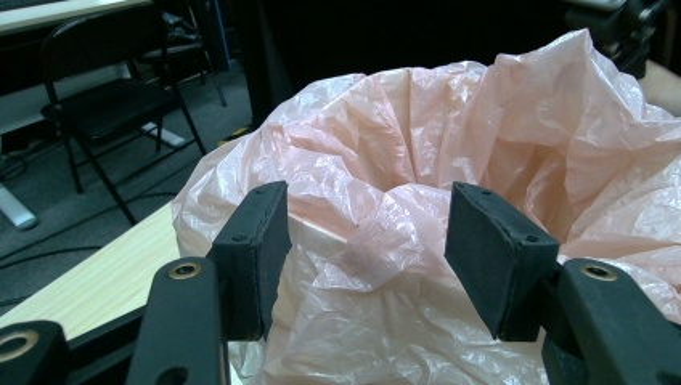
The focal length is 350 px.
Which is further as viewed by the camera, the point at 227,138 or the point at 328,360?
the point at 227,138

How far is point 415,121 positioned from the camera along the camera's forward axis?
0.245 metres

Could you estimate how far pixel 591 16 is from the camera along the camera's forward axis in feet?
0.973

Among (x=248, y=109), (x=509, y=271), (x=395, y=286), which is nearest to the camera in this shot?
(x=509, y=271)

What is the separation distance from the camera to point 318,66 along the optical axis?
1584mm

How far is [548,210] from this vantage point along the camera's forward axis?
219mm

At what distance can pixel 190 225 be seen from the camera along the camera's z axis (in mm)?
170

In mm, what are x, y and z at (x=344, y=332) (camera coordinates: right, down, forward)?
(1, 49, 121)

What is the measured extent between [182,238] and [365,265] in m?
0.111

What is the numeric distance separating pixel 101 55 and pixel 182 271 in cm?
143.0

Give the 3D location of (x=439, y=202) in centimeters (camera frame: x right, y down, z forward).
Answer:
(3.5, 0.4, 12.3)

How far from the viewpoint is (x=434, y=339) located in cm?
11.3

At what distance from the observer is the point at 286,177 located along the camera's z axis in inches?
5.50

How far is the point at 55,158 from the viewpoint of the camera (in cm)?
183.1

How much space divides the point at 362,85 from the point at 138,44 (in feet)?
4.448

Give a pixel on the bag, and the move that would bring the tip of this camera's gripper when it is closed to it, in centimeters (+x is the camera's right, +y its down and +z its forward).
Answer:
(482, 129), offset (7.6, -4.6, 9.6)

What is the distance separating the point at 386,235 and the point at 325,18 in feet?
4.913

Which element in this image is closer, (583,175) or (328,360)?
(328,360)
